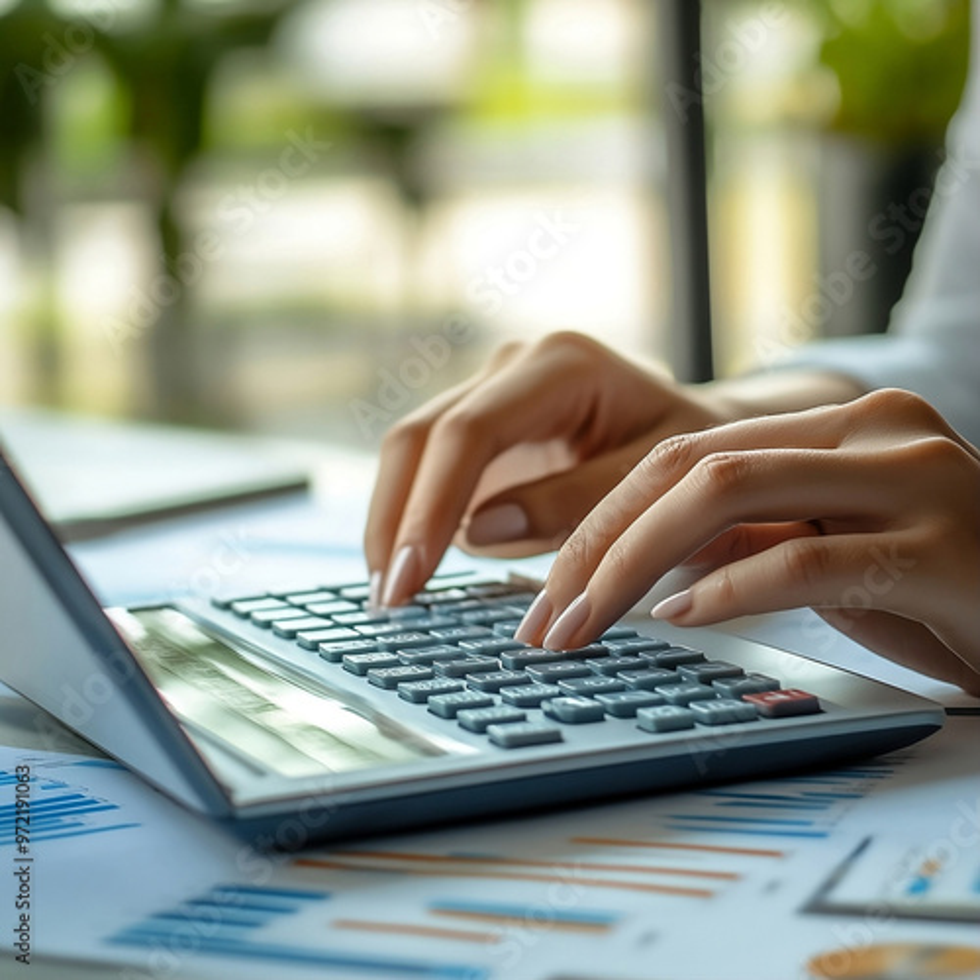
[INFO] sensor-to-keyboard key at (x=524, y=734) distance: 443 mm
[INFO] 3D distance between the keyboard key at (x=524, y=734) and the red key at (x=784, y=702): 58 mm
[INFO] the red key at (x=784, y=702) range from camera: 464 mm
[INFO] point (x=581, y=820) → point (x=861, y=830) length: 55 mm
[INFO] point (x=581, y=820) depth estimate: 447 mm
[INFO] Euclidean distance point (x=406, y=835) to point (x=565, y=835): 31 mm
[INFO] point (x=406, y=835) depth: 439 mm
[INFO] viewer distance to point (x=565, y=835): 439 mm
